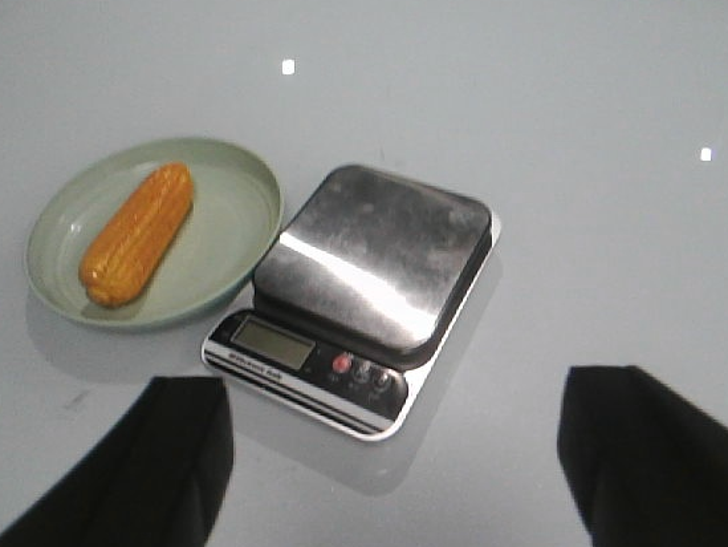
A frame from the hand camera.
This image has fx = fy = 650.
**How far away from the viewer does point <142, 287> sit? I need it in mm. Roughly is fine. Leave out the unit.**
491

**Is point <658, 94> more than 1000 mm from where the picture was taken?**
no

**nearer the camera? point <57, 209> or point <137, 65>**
point <57, 209>

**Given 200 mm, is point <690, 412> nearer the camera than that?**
yes

